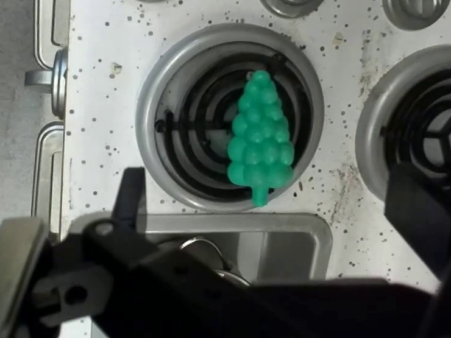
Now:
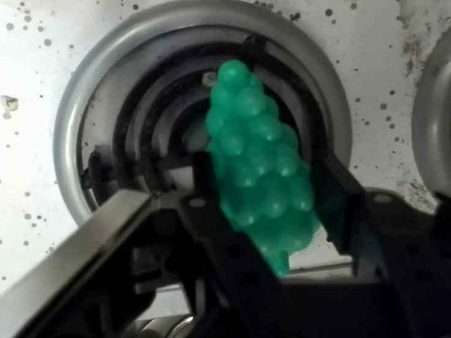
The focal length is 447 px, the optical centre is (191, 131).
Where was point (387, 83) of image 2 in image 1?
[348, 99]
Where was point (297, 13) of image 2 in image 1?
[304, 45]
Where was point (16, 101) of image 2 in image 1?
[120, 67]
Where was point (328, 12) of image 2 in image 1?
[321, 48]
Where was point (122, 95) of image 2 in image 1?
[190, 76]
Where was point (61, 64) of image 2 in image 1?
[155, 49]
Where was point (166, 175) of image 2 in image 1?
[207, 133]
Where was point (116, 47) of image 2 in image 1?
[196, 45]
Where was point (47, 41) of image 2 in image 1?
[150, 33]
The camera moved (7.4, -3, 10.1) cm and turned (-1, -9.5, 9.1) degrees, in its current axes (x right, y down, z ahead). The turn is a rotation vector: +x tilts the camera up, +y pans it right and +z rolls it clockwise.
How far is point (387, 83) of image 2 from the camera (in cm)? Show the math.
Same point in image 1: (348, 99)
Lens distortion: small
Without the rotation = (348, 99) rotated by (1, 9.5, -9.1) degrees = (429, 56)
Shift in x = 429 - 387 = 42 px
Pixels from centre = 429 - 191 = 238 px
Depth = (focal length * move right - pixels from centre * move ahead) / shift = (447 * 7.4 - 238 * 10.1) / 42 = (3307.8 - 2403.8) / 42 = 904 / 42 = 21.5 cm
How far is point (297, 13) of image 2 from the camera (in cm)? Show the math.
Same point in image 1: (304, 45)
Lens distortion: small
Without the rotation = (304, 45) rotated by (1, 9.5, -9.1) degrees = (370, 8)
Shift in x = 370 - 297 = 73 px
Pixels from centre = 370 - 191 = 179 px
Depth = (focal length * move right - pixels from centre * move ahead) / shift = (447 * 7.4 - 179 * 10.1) / 73 = (3307.8 - 1807.9) / 73 = 1499.9 / 73 = 20.5 cm
